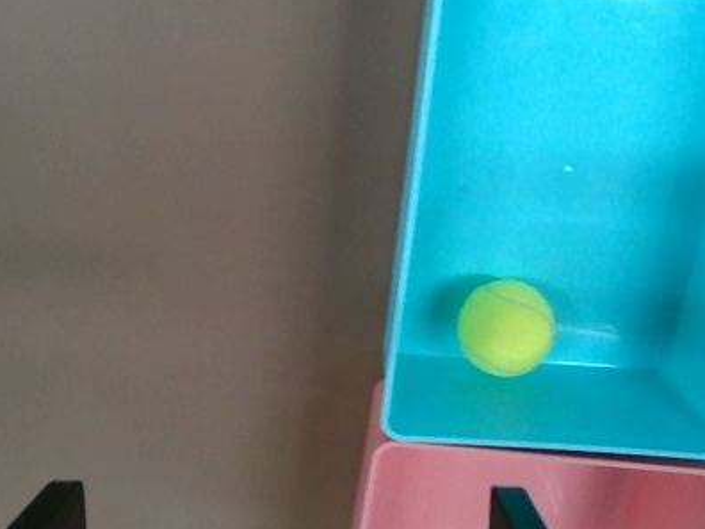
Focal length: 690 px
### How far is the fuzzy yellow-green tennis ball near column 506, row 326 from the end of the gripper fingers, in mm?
317 mm

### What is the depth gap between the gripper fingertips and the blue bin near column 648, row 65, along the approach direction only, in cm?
31.3 cm

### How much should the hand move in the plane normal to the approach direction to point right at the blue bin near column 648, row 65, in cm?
22.1 cm right, 14.9 cm up

